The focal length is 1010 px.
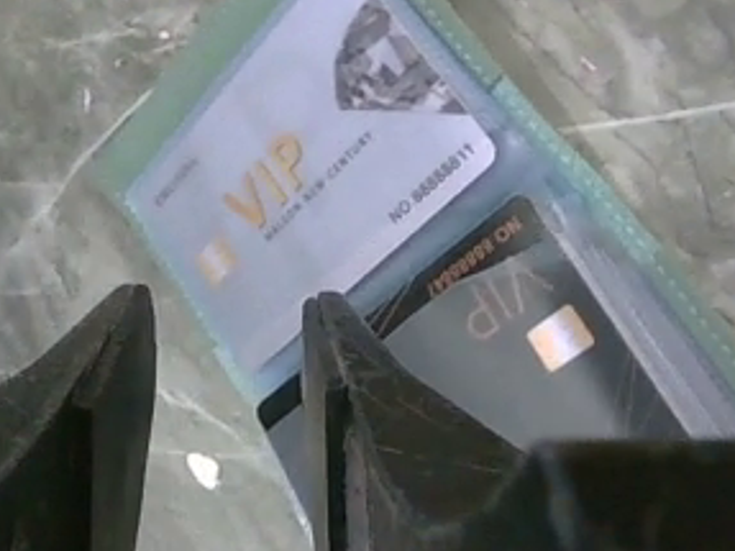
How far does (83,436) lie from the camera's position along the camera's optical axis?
0.102 metres

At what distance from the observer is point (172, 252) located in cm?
24.8

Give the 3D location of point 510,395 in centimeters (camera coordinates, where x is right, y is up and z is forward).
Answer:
(2.6, -2.2, 19.5)

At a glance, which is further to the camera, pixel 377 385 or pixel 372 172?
pixel 372 172

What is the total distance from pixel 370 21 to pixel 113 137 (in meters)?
0.086

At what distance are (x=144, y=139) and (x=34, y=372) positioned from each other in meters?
0.146

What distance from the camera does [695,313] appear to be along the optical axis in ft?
0.629

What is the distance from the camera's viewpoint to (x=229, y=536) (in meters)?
0.267

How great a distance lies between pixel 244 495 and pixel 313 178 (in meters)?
0.091

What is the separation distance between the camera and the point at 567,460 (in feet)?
0.132

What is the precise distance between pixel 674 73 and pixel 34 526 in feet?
0.477

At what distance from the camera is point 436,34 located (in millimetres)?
197

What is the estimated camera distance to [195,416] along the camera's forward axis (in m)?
0.264

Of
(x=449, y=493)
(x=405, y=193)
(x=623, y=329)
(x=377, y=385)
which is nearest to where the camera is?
(x=449, y=493)

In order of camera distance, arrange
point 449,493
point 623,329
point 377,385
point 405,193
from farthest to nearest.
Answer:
1. point 405,193
2. point 623,329
3. point 377,385
4. point 449,493

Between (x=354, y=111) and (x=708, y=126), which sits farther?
(x=354, y=111)

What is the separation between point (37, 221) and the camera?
28.1 centimetres

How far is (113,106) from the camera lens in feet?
0.843

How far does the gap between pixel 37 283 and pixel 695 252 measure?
0.182 metres

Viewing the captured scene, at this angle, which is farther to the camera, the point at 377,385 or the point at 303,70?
the point at 303,70

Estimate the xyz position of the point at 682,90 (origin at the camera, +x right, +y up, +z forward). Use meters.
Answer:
(0.057, 0.034, 0.186)

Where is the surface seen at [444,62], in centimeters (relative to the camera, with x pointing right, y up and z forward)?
(1.5, 4.2, 19.6)
